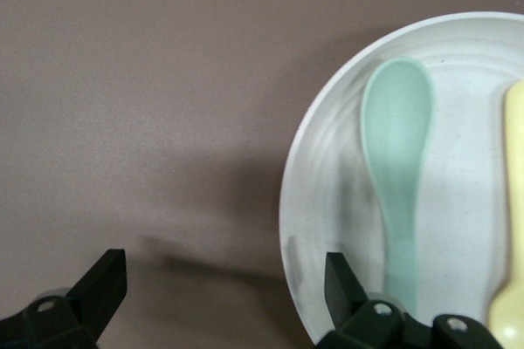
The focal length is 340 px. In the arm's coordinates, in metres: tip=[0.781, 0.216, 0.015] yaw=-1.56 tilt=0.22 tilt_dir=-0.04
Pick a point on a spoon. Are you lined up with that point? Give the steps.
Spoon: at (398, 96)
Where the gripper would land: (227, 265)
Error right in the image ~ 0.090 m
Error up in the image ~ 0.084 m
Image right, in the arm's axes = (cos(yaw), sin(yaw)) = (cos(-1.56), sin(-1.56)) = (0.011, -1.000)
Image up, in the arm's axes = (-sin(yaw), cos(yaw)) = (1.000, 0.011)
Move = error right * image right + error up * image up = 0.090 * (0.011, -1.000) + 0.084 * (1.000, 0.011) = (0.085, -0.089) m
Goal = tip + move = (0.781, 0.216) + (0.085, -0.089) = (0.866, 0.127) m
Distance to move = sqrt(0.085**2 + (-0.089)**2) = 0.123 m
Lined up (within 0.02 m)? 0.123 >= 0.02, so no
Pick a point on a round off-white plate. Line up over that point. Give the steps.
Round off-white plate: at (470, 51)
Where the gripper would land: (227, 265)
Error right in the image ~ 0.133 m
Error up in the image ~ 0.110 m
Image right, in the arm's axes = (cos(yaw), sin(yaw)) = (cos(-1.56), sin(-1.56)) = (0.011, -1.000)
Image up, in the arm's axes = (-sin(yaw), cos(yaw)) = (1.000, 0.011)
Move = error right * image right + error up * image up = 0.133 * (0.011, -1.000) + 0.110 * (1.000, 0.011) = (0.111, -0.132) m
Goal = tip + move = (0.781, 0.216) + (0.111, -0.132) = (0.892, 0.084) m
Distance to move = sqrt(0.111**2 + (-0.132)**2) = 0.172 m
Lined up before moving (within 0.02 m)? 0.172 >= 0.02, so no
